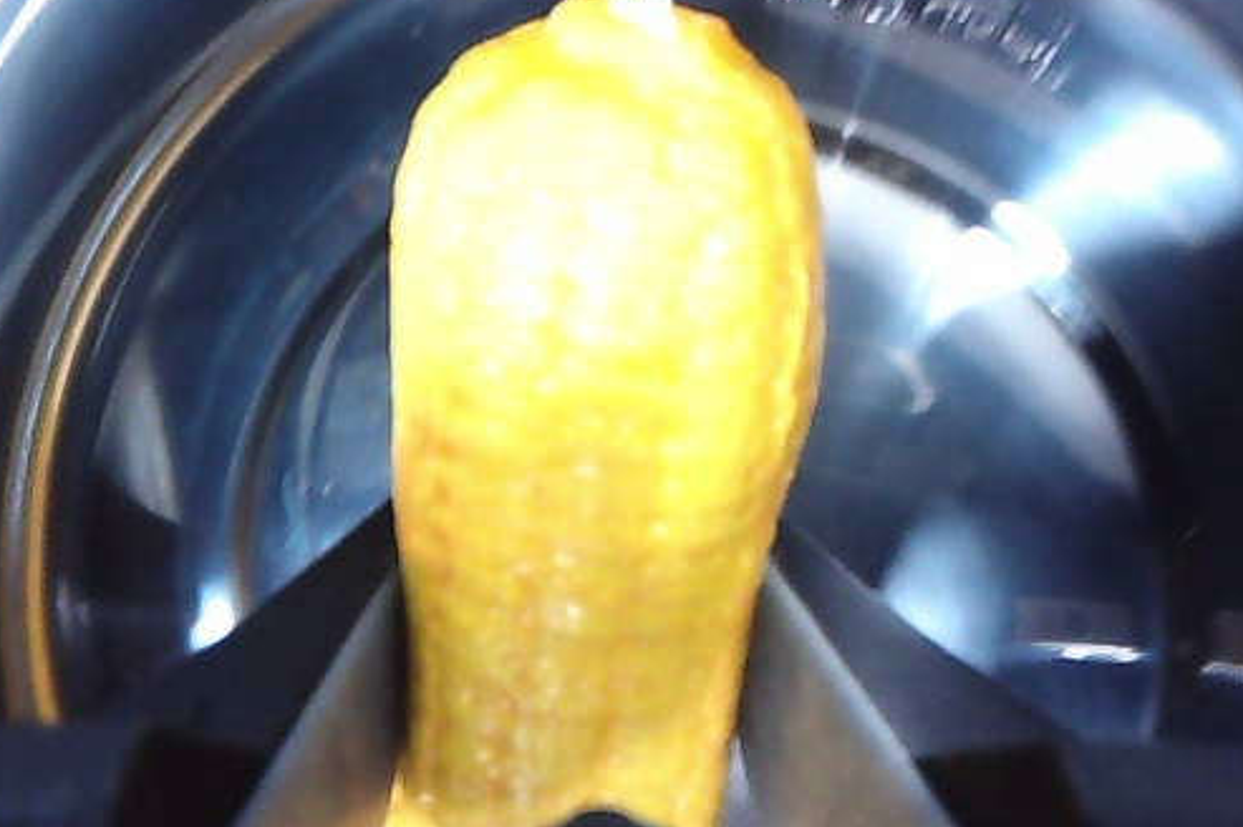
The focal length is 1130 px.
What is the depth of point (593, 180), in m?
0.09
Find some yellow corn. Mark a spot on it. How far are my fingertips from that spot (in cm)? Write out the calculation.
Where the fingertips would meet: at (596, 574), depth ≈ 12.3 cm
Yellow corn: at (606, 432), depth ≈ 9.1 cm
Ahead = object depth − fingertip depth = 9.1 − 12.3 = -3.2 cm
Right of the fingertips ≈ 0.1 cm
Down from the fingertips ≈ -1.9 cm
Straight-line distance = √(ahead² + right² + down²) = √((-3.2)² + 0.1² + (-1.9)²) = 3.7 cm
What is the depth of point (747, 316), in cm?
9.2
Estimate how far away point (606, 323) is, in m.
0.09
